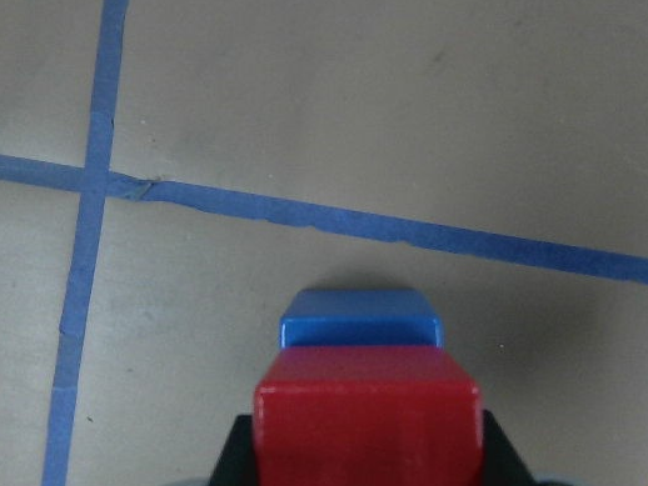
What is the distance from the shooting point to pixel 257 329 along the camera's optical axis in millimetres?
228

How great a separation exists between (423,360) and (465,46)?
12.2 cm

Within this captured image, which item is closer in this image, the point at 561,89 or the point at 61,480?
the point at 561,89

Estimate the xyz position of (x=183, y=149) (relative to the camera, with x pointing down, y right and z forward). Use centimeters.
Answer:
(-3.6, -5.4, 22.4)

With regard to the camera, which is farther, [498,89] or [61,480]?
[61,480]

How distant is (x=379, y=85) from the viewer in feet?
0.717

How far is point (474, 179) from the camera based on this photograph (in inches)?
8.64

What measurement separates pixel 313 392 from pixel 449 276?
102 mm

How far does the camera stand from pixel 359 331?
0.176 metres

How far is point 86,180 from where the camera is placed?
227 millimetres

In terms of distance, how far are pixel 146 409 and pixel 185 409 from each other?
0.62 inches

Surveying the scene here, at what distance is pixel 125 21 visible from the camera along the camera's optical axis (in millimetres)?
221

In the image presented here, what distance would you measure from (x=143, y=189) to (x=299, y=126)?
2.58 inches

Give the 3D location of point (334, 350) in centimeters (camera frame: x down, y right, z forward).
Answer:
(3.1, 0.3, 16.8)

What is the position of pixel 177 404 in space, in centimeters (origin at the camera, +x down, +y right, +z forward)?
(6.4, -5.9, 23.2)

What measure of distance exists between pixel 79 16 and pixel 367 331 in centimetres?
16.3

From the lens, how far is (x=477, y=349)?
0.737ft

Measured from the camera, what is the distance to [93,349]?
0.232m

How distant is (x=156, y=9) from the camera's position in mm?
220

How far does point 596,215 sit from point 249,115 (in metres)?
0.136
